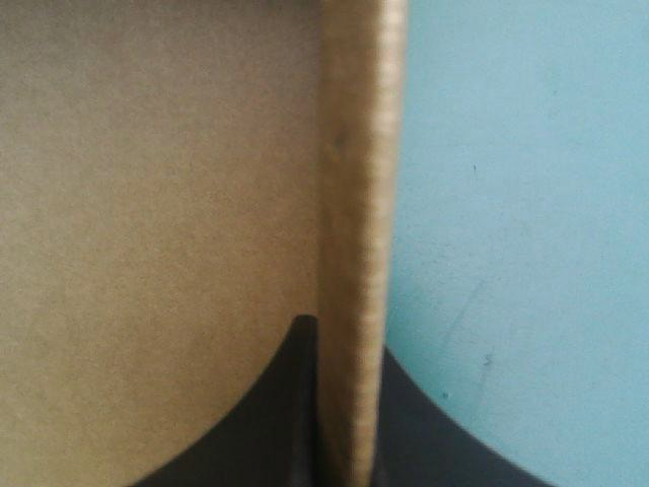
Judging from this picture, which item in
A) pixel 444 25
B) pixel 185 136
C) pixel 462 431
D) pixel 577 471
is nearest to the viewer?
pixel 462 431

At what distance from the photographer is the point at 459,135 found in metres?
0.40

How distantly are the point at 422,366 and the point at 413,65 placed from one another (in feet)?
0.80

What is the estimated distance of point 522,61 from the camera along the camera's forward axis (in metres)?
0.41

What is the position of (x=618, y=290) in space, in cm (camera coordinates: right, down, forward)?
(20.5, 4.9, 35.2)

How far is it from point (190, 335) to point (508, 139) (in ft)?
1.03

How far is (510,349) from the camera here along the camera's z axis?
0.35 metres

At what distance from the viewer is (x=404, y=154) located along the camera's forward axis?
402mm

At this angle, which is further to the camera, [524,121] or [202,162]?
[524,121]

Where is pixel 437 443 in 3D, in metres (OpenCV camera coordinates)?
(0.016, 0.031, 0.069)

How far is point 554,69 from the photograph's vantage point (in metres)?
0.40

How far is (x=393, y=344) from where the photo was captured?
1.198ft

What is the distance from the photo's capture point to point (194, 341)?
16.3 centimetres

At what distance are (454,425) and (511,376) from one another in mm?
305

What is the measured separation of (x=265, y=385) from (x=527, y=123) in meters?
0.37

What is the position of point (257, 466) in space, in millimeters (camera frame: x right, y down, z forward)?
(-8, 31, 63)

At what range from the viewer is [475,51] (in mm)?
418

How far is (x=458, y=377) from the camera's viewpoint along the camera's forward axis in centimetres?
35.3

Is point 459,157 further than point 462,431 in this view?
Yes

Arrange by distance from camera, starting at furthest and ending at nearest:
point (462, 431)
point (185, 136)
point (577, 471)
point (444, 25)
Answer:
point (444, 25)
point (577, 471)
point (185, 136)
point (462, 431)

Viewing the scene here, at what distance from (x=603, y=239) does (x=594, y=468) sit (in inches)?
6.01

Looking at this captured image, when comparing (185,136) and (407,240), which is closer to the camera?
(185,136)

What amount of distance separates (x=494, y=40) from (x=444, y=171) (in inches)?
4.85
